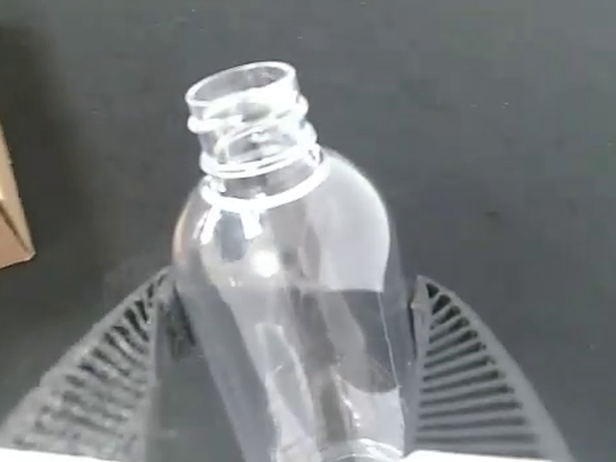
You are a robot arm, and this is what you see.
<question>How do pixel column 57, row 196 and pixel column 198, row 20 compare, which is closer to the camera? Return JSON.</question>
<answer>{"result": "pixel column 57, row 196"}</answer>
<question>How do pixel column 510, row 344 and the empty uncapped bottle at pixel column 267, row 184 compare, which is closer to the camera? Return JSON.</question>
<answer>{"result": "empty uncapped bottle at pixel column 267, row 184"}</answer>
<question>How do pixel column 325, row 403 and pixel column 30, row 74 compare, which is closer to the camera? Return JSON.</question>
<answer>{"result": "pixel column 325, row 403"}</answer>
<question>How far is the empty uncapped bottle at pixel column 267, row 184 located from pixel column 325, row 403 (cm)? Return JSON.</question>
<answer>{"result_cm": 4.4}</answer>
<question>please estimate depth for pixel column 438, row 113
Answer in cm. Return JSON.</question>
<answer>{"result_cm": 29.3}</answer>
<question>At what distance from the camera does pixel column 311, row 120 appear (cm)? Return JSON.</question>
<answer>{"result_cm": 28.6}</answer>
